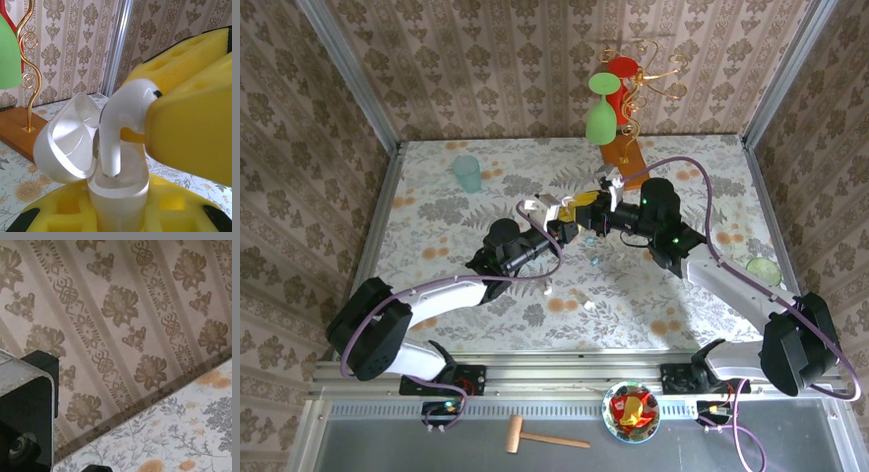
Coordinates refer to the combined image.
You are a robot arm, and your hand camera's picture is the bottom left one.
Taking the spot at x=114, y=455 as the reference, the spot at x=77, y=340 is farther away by 0.09 meters.
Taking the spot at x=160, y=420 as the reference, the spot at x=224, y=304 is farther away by 0.13 meters.
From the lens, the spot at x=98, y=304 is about 0.72 meters away.
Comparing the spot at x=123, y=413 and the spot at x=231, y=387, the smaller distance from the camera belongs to the spot at x=231, y=387.
